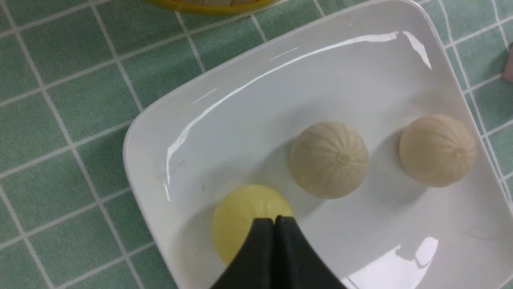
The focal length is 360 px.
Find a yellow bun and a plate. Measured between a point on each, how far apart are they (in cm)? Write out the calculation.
Yellow bun: pixel (236, 216), depth ≈ 21.3 cm
Plate: pixel (280, 100), depth ≈ 25.3 cm
Gap in the image plane ≈ 7.9 cm
Depth gap = 25.3 − 21.3 = 4.0 cm
Straight-line distance = √(gap in the image plane² + depth gap²) = √(7.9² + 4.0²) = 8.9 cm
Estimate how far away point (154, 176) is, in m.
0.225
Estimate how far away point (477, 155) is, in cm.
29.2
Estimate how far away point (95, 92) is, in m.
0.232
